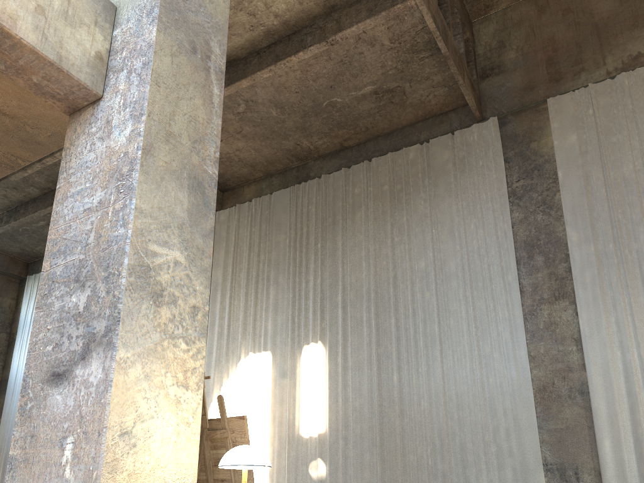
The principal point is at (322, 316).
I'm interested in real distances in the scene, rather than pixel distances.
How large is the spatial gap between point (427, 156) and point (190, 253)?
10.1 meters

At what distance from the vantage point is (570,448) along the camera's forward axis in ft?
30.3

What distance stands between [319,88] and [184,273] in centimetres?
977

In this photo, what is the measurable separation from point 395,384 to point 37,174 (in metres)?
11.0

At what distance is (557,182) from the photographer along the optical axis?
1062 cm

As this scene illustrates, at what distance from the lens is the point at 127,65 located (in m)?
3.26

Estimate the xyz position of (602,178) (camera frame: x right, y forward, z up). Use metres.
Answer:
(5.07, 9.98, 2.48)

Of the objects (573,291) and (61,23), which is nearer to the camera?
(61,23)

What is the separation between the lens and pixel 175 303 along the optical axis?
298cm

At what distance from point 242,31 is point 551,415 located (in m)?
8.90

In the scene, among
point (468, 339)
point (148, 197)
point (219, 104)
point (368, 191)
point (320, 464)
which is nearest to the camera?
point (148, 197)

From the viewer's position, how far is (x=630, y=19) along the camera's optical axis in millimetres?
10768

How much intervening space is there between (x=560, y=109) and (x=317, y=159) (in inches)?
227

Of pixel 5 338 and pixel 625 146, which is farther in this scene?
pixel 5 338

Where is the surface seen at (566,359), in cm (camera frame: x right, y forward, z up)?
(428, 965, -75)

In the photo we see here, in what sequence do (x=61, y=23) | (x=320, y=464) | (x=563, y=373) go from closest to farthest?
(x=61, y=23), (x=563, y=373), (x=320, y=464)

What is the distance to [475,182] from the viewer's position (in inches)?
446

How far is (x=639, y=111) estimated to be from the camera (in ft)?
32.8

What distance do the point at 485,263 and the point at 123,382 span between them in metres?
9.21

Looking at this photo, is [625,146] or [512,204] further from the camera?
[512,204]

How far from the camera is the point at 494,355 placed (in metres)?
10.2

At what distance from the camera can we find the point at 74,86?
321 centimetres

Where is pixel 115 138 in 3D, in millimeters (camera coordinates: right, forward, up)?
(-1159, 3101, 996)
